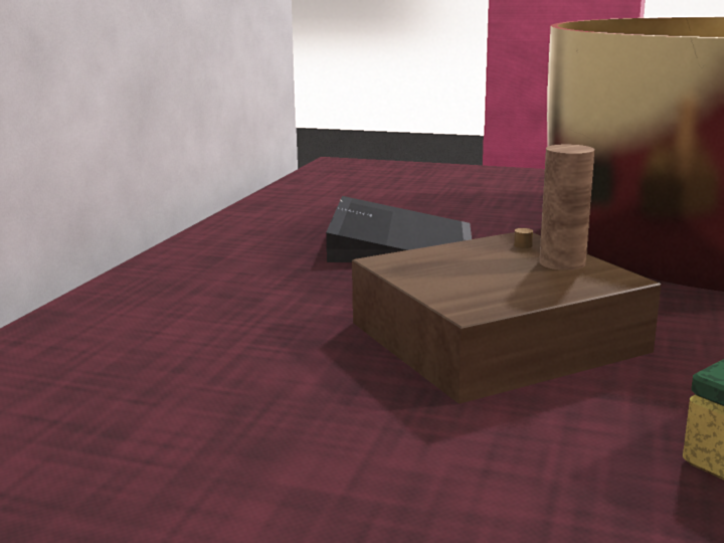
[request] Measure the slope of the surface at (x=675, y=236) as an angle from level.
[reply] about 80°
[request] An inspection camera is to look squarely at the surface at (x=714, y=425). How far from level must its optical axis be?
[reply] about 0°
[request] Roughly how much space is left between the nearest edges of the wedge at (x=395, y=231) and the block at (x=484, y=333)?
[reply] about 1.5 inches
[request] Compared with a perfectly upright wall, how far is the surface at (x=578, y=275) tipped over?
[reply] about 89°
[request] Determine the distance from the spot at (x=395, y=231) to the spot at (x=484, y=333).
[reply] about 6.7 inches
